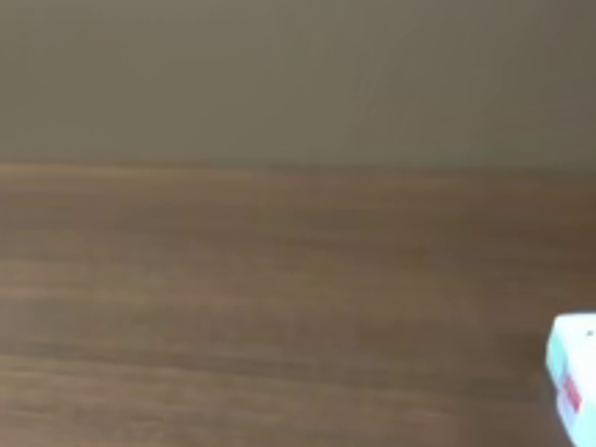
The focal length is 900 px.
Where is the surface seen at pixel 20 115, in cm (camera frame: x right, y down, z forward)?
(-19.5, -7.7, 61.5)

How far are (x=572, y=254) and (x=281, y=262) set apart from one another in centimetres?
16.0

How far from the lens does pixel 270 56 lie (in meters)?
0.606

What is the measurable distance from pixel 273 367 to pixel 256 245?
11.9cm

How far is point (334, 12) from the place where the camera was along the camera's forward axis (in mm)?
595

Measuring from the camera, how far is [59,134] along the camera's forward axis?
0.624 meters

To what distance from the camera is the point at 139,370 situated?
42.4cm

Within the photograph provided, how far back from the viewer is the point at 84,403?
39.7cm

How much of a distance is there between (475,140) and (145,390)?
321mm

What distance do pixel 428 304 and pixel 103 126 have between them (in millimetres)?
262

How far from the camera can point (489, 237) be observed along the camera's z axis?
1.848 feet

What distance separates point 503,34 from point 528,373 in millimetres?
248

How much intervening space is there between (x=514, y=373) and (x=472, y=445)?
0.058 meters

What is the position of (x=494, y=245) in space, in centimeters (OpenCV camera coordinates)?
(10.6, 1.2, 55.3)

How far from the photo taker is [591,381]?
0.355m

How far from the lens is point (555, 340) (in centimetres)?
43.3

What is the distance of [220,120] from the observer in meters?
0.625

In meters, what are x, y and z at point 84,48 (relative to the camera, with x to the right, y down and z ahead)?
(-0.144, -0.119, 0.597)
